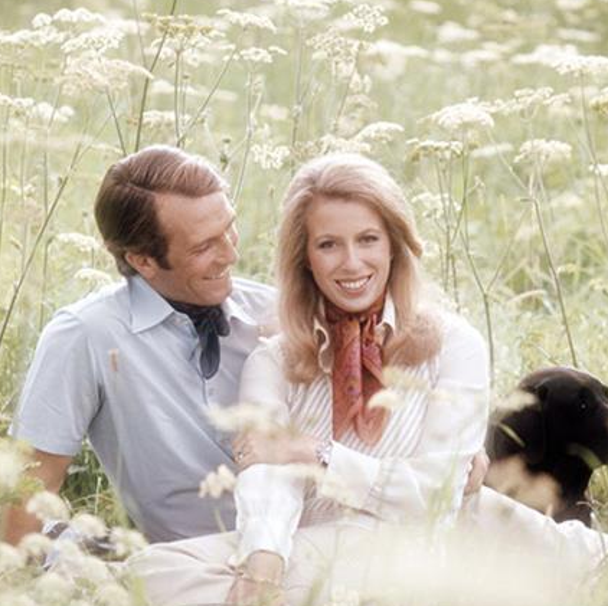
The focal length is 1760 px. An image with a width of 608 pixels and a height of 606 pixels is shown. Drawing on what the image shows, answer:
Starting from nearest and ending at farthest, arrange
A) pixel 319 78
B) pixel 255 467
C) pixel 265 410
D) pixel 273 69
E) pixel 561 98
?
1. pixel 265 410
2. pixel 255 467
3. pixel 561 98
4. pixel 319 78
5. pixel 273 69

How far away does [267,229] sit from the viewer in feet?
18.0

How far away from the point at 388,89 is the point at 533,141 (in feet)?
11.1

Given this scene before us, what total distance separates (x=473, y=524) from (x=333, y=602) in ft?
2.97

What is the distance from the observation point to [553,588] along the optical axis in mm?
3193

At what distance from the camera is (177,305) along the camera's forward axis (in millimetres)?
3974

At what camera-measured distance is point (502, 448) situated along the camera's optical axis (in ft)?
13.7

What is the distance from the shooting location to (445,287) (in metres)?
4.90

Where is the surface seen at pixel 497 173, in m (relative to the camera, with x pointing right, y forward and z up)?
(0.78, 7.12, 0.52)

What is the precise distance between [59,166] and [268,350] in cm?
280

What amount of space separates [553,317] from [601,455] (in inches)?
58.0

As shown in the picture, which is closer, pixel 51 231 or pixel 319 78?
pixel 51 231

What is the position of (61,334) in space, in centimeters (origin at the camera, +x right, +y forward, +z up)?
(-53, 386, -7)

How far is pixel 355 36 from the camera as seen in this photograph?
816 cm

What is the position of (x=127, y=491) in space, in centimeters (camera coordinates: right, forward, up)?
(-40, 398, -42)

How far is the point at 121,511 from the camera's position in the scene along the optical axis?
3.02 meters

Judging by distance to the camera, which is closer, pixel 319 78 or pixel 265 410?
pixel 265 410

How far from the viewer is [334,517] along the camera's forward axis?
12.2 feet

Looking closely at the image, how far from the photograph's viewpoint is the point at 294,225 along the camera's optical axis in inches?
150

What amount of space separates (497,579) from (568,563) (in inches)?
44.4

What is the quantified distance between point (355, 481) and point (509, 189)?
11.5 ft

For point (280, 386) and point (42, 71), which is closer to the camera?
point (280, 386)

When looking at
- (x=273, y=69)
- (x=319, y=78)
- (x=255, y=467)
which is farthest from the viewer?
(x=273, y=69)
